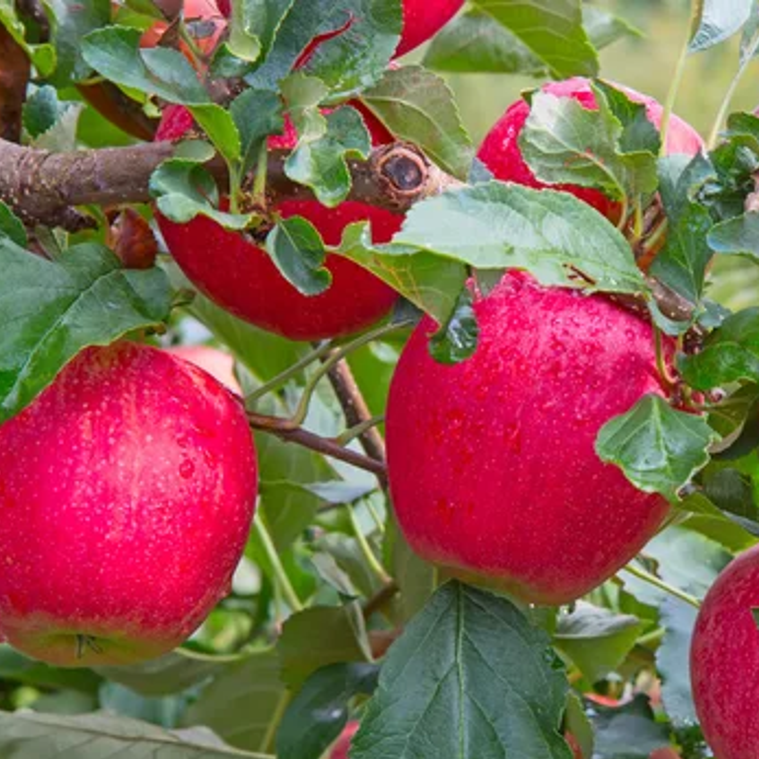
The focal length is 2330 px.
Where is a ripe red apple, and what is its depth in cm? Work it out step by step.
Position in the image: (523, 442)
Endpoints: (501, 587), (545, 289)
Size in pixels = √((545 − 501)² + (587 − 289)²) = 301 px
Real size ≈ 6.9 cm
Distance = focal length × real size ÷ size in pixels = 2330 × 6.9 ÷ 301 = 53.4 cm
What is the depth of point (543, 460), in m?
0.533
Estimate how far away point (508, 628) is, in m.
0.564
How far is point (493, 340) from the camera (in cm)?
53.8
